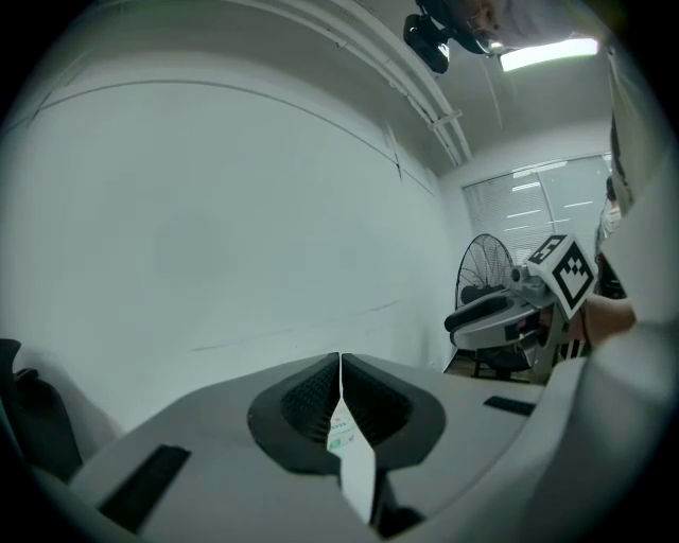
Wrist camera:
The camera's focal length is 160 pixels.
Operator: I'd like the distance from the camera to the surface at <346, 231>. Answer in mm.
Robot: About 718 mm.
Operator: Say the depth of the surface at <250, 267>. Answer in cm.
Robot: Approximately 45.6 cm.
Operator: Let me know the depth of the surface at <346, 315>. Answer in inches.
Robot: Depth: 26.4 in.
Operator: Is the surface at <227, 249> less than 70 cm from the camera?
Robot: yep
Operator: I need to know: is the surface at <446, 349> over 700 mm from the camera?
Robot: yep
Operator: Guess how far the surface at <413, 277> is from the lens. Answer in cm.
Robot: It's about 107.0 cm away.
